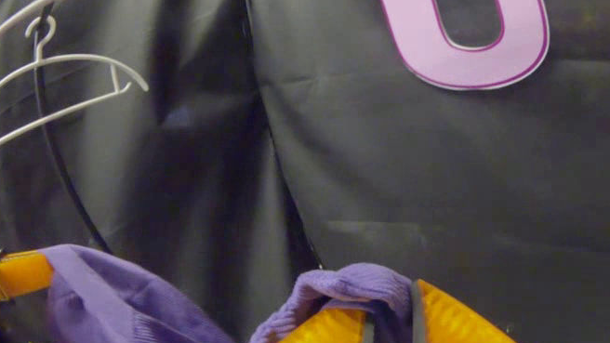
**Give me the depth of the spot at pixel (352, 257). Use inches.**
It's 26.6 in away.

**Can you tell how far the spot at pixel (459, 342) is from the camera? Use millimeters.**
I'd estimate 75 mm.

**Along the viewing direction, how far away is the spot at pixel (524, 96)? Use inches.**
It's 12.5 in away.

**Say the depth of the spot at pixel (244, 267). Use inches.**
The camera is 27.0 in from the spot at pixel (244, 267).

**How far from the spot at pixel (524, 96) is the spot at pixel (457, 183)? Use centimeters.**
It comes to 20.2 cm.

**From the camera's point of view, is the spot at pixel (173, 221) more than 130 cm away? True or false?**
False

